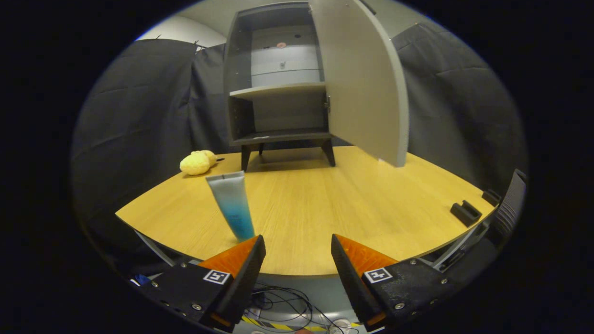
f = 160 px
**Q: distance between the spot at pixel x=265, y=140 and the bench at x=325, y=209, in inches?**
13 in

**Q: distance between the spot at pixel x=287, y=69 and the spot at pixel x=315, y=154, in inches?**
20 in

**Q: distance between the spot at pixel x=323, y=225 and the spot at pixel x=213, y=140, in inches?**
40 in

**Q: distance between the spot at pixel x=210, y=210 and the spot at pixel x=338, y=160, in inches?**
20 in

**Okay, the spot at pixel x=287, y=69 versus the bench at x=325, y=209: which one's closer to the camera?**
The bench at x=325, y=209

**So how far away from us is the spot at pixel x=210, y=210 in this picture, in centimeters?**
30 cm

